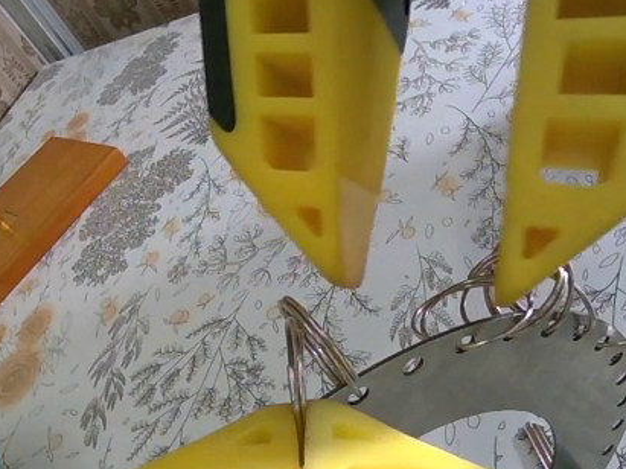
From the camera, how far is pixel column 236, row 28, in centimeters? 10.2 cm.
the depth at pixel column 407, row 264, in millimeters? Roughly 327 mm from the viewpoint.
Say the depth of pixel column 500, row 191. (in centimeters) I'd estimate 33.5 cm.
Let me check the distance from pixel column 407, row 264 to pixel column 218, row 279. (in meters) Roughly 0.124 m.
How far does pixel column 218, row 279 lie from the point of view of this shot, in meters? Maybe 0.379 m.
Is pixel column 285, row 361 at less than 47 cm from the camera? yes
